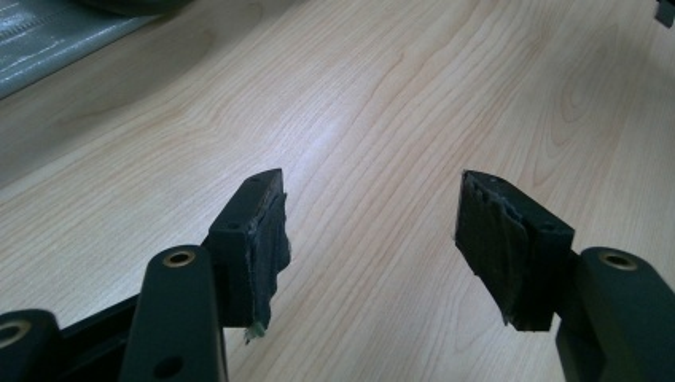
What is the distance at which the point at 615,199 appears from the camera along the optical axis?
9.88 inches

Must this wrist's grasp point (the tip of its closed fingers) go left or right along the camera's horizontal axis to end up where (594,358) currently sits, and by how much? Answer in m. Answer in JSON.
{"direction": "right", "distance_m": 0.034}

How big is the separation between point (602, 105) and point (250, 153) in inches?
11.64

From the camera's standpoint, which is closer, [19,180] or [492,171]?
[19,180]

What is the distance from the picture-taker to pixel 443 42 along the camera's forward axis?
267 mm

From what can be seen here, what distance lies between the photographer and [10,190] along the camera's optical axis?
0.495ft

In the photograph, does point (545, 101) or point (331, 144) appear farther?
point (545, 101)

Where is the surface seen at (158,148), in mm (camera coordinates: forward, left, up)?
(176, 91, 22)

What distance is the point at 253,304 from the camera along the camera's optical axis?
0.244 ft

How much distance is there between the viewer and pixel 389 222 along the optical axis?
0.638 feet

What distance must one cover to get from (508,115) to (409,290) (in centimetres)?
15.7

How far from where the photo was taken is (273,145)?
193 mm

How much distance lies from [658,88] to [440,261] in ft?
1.019

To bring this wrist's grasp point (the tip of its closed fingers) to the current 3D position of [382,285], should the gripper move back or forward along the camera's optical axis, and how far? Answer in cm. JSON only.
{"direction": "forward", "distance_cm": 6.8}

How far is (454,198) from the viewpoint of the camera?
21.3 centimetres

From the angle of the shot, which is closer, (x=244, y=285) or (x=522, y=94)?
(x=244, y=285)

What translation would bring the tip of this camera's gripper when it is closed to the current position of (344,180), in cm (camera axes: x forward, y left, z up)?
(8.5, 0.6, 0.8)

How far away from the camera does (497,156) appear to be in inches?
9.28

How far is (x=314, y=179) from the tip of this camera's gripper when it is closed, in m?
0.084

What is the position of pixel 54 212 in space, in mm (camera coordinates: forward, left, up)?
(152, 126, -9)

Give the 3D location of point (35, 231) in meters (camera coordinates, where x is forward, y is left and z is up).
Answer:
(0.147, 0.130, -0.017)

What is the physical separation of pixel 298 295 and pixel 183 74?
0.139 metres

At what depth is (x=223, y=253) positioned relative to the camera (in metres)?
0.071

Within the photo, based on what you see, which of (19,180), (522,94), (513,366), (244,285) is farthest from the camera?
(522,94)

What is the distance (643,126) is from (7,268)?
436 millimetres

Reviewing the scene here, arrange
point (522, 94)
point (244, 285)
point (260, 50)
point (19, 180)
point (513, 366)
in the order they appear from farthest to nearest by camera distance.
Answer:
point (522, 94) > point (260, 50) > point (513, 366) > point (19, 180) > point (244, 285)

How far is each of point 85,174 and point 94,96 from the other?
4.5cm
